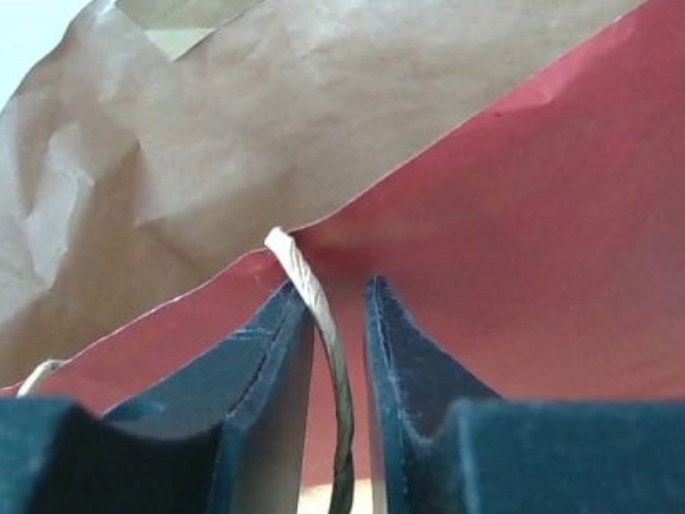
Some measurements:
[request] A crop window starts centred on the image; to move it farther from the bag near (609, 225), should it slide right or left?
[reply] Left
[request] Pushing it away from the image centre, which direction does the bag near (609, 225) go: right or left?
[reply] Right
